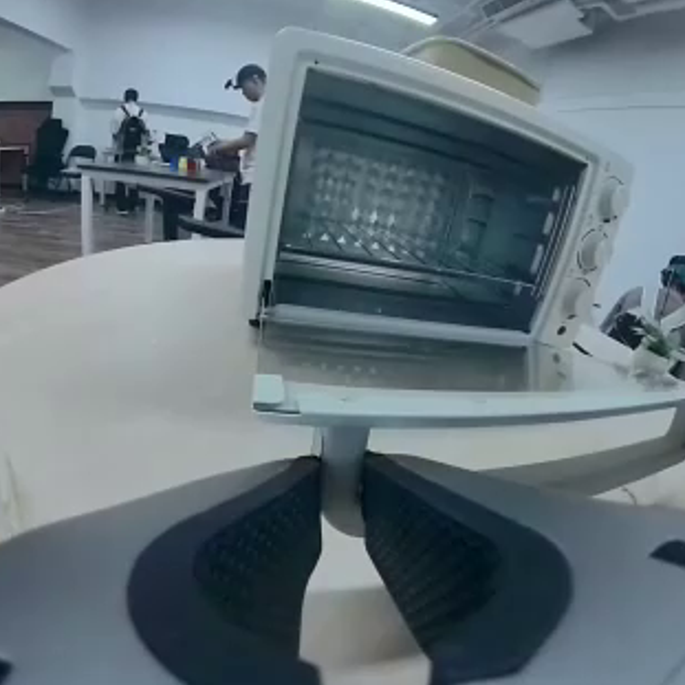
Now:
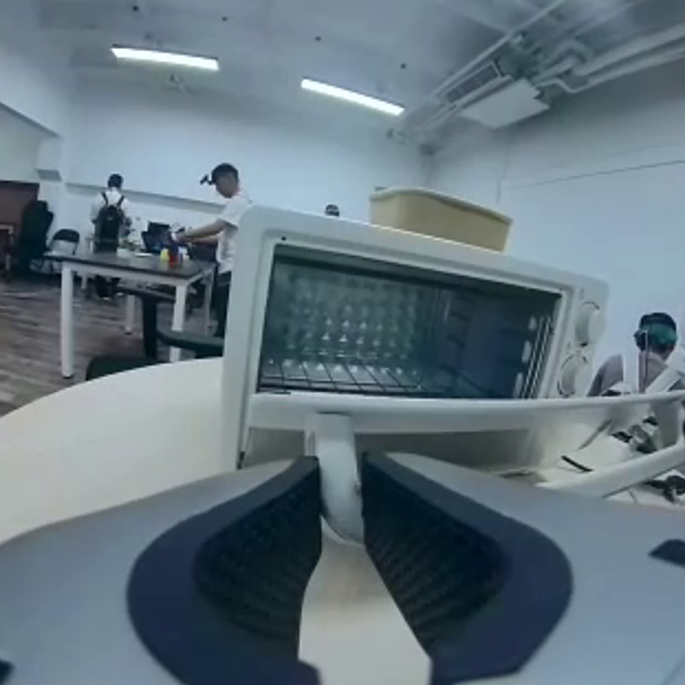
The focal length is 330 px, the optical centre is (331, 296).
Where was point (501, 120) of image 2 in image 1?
[541, 40]
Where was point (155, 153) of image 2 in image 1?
[172, 61]
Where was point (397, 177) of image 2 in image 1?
hidden
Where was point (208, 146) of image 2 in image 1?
[227, 53]
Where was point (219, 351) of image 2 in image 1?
[240, 232]
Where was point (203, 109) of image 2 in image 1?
[222, 15]
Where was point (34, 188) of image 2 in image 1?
[47, 106]
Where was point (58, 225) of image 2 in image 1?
[74, 142]
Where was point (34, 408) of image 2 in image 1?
[60, 268]
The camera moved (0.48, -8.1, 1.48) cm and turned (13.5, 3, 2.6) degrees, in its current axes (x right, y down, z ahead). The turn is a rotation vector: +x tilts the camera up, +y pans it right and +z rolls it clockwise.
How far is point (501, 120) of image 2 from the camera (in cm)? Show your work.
Same point in image 1: (541, 40)
Lens distortion: too large to triangulate
Depth by eye: about 314.2 cm
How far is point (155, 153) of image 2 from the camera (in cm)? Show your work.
Same point in image 1: (172, 61)
Lens distortion: too large to triangulate
Depth by eye: about 389.2 cm
